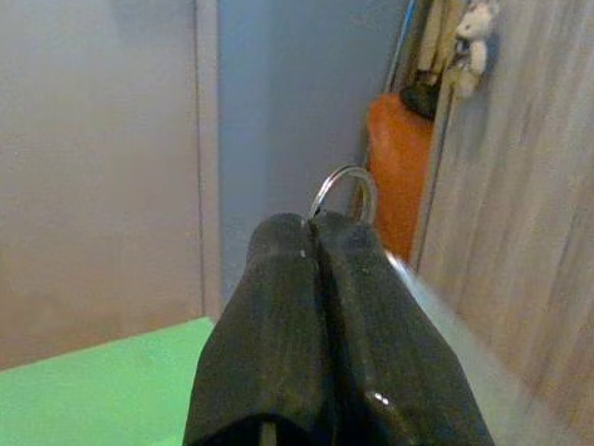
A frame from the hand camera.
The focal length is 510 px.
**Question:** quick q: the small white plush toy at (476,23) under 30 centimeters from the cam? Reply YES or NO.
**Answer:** NO.

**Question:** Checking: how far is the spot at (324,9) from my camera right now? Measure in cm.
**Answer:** About 90.2 centimeters.

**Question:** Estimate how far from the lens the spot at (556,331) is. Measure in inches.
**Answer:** About 26.4 inches.

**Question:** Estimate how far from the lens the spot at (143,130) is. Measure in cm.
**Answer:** About 85.3 centimeters.

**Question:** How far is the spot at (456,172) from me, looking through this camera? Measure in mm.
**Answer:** About 756 millimeters.

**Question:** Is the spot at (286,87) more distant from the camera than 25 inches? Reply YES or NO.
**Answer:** YES.

